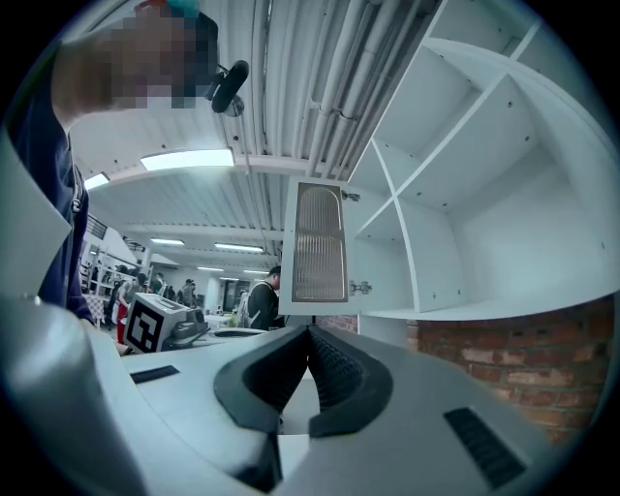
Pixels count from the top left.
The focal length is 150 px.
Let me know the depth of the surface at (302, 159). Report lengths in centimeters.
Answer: About 161.1 centimeters
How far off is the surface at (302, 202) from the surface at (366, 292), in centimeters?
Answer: About 46.9 centimeters
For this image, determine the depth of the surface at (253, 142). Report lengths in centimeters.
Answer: About 138.5 centimeters
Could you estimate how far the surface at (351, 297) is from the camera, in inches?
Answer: About 20.7 inches
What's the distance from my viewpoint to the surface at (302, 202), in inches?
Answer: About 25.5 inches
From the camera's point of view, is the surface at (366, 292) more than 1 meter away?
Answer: No
